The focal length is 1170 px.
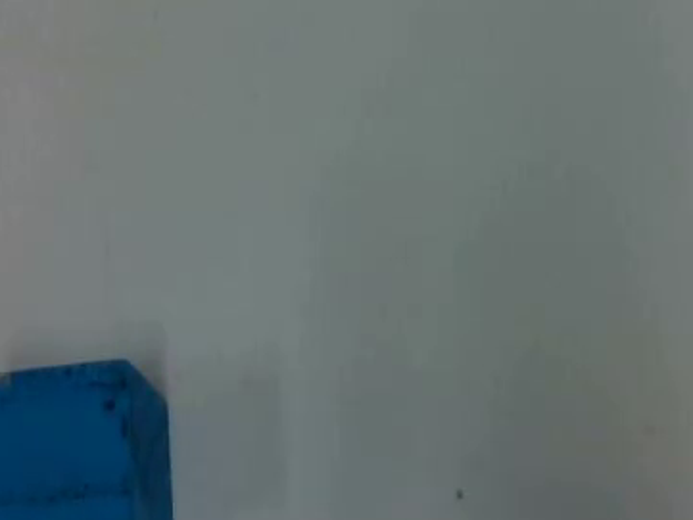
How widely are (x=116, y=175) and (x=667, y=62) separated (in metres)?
0.197

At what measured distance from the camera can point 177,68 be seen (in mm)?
426

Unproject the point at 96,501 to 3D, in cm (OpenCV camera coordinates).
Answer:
(-6.7, 6.5, 31.7)

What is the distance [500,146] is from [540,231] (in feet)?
0.113

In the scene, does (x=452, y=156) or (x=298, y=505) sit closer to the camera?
(x=298, y=505)

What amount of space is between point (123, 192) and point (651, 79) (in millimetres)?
188

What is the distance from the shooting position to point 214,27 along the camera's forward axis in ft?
1.416

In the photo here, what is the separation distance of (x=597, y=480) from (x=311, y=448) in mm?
91

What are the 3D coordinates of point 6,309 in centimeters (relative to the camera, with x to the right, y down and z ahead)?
(-11.1, 1.7, 39.3)

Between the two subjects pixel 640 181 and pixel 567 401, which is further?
pixel 640 181

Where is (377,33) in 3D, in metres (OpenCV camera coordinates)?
(0.011, -0.081, 0.427)

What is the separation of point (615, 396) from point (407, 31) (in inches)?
5.99

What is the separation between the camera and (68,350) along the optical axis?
386 millimetres

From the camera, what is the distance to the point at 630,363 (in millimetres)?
373

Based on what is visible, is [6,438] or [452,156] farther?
[452,156]

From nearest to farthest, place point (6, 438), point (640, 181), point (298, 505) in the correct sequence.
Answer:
point (6, 438) < point (298, 505) < point (640, 181)

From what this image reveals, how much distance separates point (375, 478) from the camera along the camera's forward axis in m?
0.364

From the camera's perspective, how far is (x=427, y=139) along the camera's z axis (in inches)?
16.12

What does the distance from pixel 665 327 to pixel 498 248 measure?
6.1 cm

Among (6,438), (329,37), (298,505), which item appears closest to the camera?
(6,438)

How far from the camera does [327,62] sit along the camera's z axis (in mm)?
424

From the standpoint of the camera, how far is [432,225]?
1.301 ft

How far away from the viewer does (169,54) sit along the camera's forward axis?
0.428 meters
